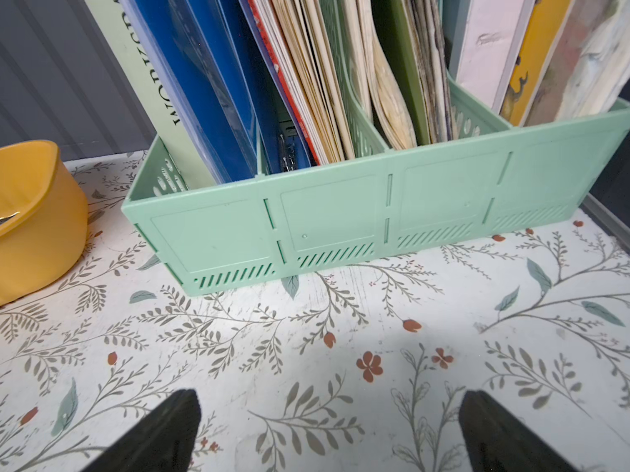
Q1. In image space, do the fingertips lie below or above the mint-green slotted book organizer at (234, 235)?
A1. The fingertips appear below the mint-green slotted book organizer at (234, 235) in the frame.

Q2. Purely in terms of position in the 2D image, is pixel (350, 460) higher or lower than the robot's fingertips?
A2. In the 2D image, pixel (350, 460) appears lower than the robot's fingertips.

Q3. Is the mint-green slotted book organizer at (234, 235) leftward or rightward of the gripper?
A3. Should be left.

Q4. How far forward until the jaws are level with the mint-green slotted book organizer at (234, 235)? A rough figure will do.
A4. 12 centimetres more.

